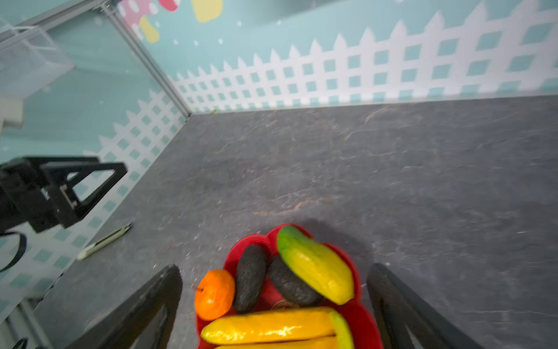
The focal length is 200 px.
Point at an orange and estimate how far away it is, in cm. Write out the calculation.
Location: (216, 288)
Edge pixels: (195, 292), (233, 297)
Span in pixels = sqrt((233 - 195)^2 + (297 - 292)^2) = 38 px
Physical span: about 5.5 cm
Depth = focal length * physical span / span in pixels = 200 * 5.5 / 38 = 28.9 cm
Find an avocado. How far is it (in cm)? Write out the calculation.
Location: (250, 269)
Edge pixels: (235, 276), (263, 282)
Span in pixels = sqrt((263 - 235)^2 + (282 - 276)^2) = 29 px
Physical span: about 4.5 cm
Depth = focal length * physical span / span in pixels = 200 * 4.5 / 29 = 31.0 cm
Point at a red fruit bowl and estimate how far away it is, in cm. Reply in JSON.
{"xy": [359, 319], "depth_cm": 24.1}
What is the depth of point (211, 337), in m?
0.27
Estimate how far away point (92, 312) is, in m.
0.42
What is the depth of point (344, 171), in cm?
41.9
